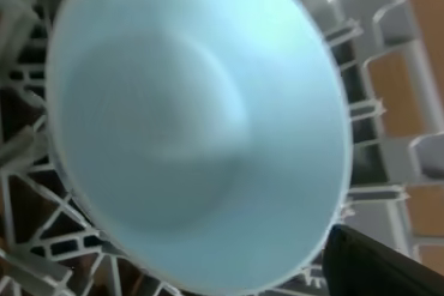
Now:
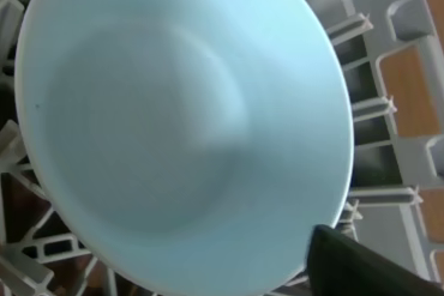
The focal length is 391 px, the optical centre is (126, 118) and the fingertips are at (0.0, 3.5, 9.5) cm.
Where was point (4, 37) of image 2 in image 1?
[14, 44]
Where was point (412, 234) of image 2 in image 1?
[397, 229]
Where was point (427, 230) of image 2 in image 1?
[412, 225]
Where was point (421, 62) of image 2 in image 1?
[407, 66]
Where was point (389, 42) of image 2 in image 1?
[376, 46]
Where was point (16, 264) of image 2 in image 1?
[28, 263]
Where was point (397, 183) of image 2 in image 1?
[383, 181]
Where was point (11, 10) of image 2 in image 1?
[25, 19]
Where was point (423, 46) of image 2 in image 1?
[408, 50]
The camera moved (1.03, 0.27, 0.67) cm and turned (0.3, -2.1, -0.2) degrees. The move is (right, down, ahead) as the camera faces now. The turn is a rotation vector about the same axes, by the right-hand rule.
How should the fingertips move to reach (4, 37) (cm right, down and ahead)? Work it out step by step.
Same point in image 1: (14, 44)
Lens distortion: small
With the camera's turn undone = (14, 44) rotated by (-0.3, 2.1, 0.2) degrees = (30, 46)
Disparity in x = 30 - 4 = 26 px
Pixels from centre = 30 - 126 = -96 px
Depth = (focal length × move right - pixels from centre × move ahead) / disparity = (391 × 1.03 - (-96) × 0.67) / 26 = (402.73 - (-64.32)) / 26 = 467.05 / 26 = 18.0 cm
Right of the camera = (x - centre x) × depth / focal length = (4 - 126) × 18.0 / 391 = -5.6 cm
Down from the camera = (y - centre y) × depth / focal length = (37 - 118) × 18.0 / 391 = -3.7 cm
Offset = (right, down, depth) - fingertips = (-5.6, -3.7, 18.0) - (0.0, 3.5, 9.5) = (-5.6, -7.2, 8.5) cm
Would closing now pinch that exact spot? no
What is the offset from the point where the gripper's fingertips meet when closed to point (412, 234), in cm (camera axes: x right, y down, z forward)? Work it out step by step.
Same point in image 1: (397, 229)
Lens distortion: small
With the camera's turn undone = (397, 229) rotated by (-0.3, 2.1, 0.2) degrees = (419, 235)
Disparity in x = 419 - 412 = 7 px, too small to triangulate
Estimated depth ≈ 26.1 cm
Right of the camera ≈ 19.4 cm
Down from the camera ≈ 7.9 cm
Offset = (right, down, depth) - fingertips = (19.4, 7.9, 26.1) - (0.0, 3.5, 9.5) = (19.4, 4.4, 16.6) cm
Would closing now pinch that exact spot? no
